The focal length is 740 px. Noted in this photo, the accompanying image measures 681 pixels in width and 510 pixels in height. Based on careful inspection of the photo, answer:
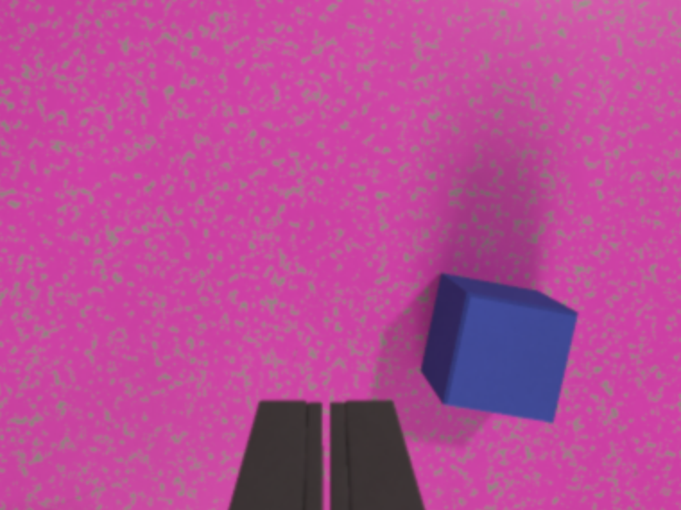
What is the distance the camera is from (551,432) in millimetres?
202

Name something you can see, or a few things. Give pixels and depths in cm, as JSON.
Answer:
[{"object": "cube", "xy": [497, 348], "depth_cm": 16.9}]

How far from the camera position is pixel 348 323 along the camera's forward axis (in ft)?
0.631

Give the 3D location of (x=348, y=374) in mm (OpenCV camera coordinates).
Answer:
(2, 31, 194)

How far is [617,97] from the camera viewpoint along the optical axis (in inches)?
7.49

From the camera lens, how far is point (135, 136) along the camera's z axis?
18.0 centimetres

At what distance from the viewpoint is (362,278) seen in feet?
0.626

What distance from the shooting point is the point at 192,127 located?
0.181 meters

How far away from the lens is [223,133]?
0.596 ft

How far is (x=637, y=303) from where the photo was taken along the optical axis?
199 mm
